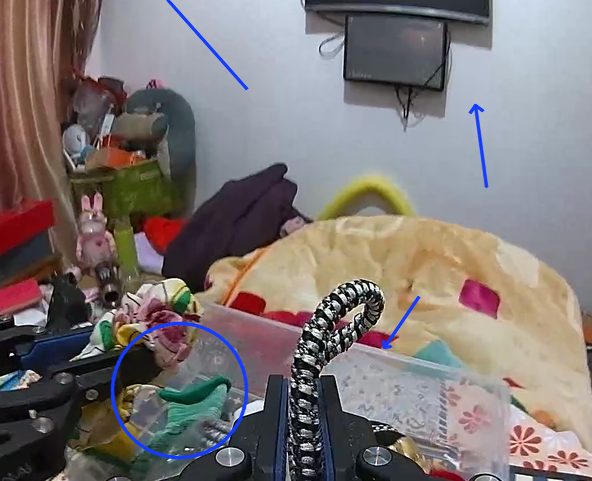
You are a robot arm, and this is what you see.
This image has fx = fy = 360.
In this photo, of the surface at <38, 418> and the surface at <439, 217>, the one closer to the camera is the surface at <38, 418>.
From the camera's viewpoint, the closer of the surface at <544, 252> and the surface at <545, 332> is the surface at <545, 332>.
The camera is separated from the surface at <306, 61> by 1.43 m.
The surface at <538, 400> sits 0.38 m from the camera.
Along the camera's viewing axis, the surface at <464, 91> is 1.23 m out.
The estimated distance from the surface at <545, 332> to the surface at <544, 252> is 0.96 m.
